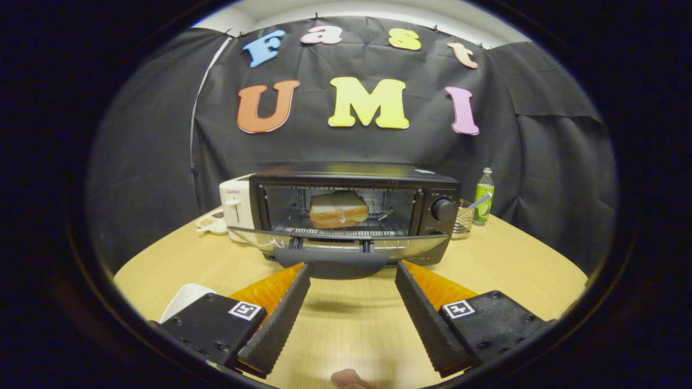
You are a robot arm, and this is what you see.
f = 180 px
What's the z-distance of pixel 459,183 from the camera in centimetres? 23 centimeters
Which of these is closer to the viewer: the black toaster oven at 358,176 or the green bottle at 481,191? the black toaster oven
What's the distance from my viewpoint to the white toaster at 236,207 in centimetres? 34 centimeters
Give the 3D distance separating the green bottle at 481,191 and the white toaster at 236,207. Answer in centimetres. 66 centimeters
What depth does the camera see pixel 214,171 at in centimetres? 72 centimeters
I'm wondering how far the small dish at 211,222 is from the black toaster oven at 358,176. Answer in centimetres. 49 centimeters
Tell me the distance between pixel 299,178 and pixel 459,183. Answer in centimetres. 23 centimeters
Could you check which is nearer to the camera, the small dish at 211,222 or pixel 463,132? the small dish at 211,222
